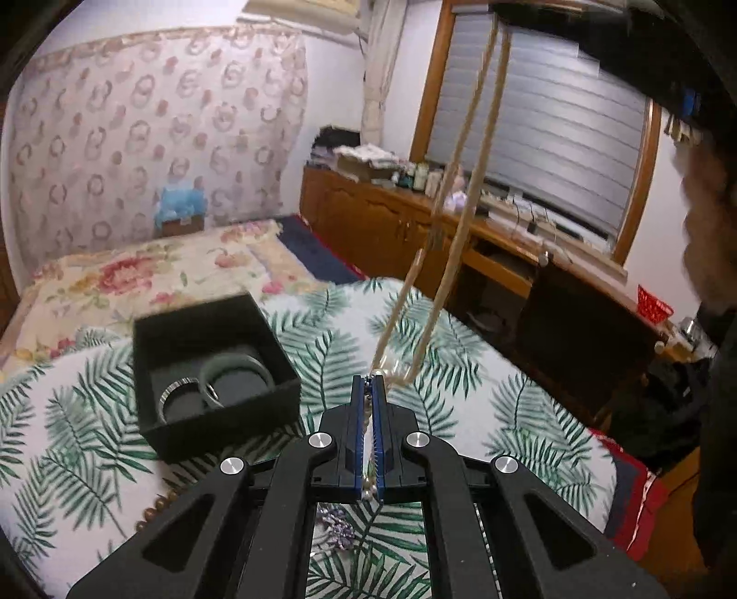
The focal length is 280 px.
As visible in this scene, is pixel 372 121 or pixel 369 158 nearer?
pixel 369 158

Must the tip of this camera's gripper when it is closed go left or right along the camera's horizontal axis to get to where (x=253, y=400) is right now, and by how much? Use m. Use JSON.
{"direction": "left", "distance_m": 0.080}

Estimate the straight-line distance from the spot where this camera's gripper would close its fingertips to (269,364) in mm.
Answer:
157

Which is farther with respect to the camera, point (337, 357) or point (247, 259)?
point (247, 259)

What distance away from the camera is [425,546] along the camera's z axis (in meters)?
0.155

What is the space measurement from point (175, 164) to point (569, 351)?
2290mm

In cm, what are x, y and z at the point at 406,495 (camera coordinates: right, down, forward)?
(1.0, 4.7, 6.2)

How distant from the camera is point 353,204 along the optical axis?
1.722m

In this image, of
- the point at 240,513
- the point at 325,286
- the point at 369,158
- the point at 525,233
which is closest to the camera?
the point at 240,513

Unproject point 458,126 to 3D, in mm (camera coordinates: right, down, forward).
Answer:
(583, -1214, 1487)

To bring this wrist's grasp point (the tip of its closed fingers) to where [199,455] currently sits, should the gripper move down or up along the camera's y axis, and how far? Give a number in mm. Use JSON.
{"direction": "down", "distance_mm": 78}

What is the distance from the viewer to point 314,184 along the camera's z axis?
6.509ft

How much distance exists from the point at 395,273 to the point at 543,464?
1436 millimetres

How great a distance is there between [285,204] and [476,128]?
5.049 ft

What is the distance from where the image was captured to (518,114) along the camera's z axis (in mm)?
1166

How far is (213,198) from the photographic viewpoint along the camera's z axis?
5.503ft

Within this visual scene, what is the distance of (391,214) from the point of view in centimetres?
151.2

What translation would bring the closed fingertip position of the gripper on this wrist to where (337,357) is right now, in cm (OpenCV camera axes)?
(-3.3, 1.3, 17.6)

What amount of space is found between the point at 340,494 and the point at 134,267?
1.219 m

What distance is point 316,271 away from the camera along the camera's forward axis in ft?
3.465

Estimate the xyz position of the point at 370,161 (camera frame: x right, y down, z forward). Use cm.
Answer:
(1.0, -90.1, 151.2)

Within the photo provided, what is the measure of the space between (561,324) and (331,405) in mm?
731

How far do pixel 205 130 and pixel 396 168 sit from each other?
133.7cm

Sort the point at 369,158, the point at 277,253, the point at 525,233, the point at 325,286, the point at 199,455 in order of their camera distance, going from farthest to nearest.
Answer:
the point at 369,158 → the point at 525,233 → the point at 277,253 → the point at 325,286 → the point at 199,455

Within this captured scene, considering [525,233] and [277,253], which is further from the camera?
[525,233]

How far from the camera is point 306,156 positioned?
1982 millimetres

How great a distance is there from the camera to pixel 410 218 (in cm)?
143.0
